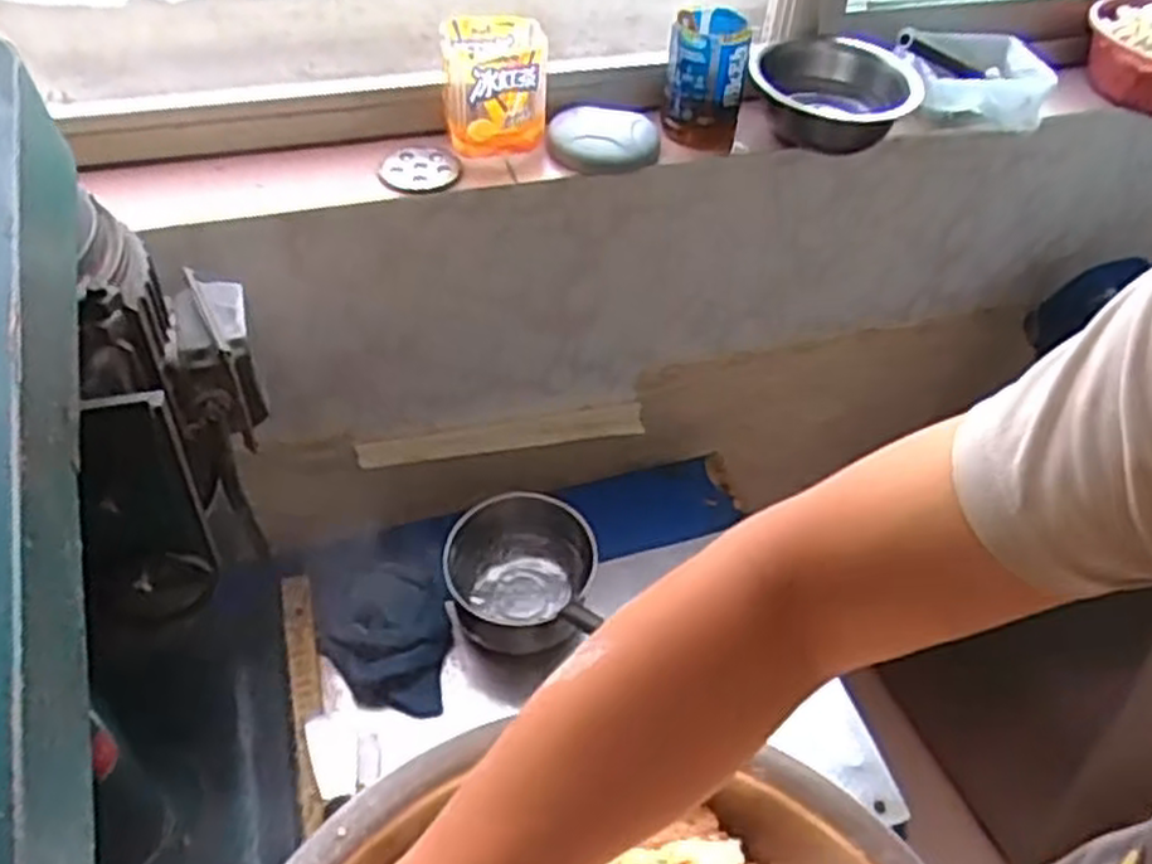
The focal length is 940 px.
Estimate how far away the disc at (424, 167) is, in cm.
98.1
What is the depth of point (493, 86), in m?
0.94
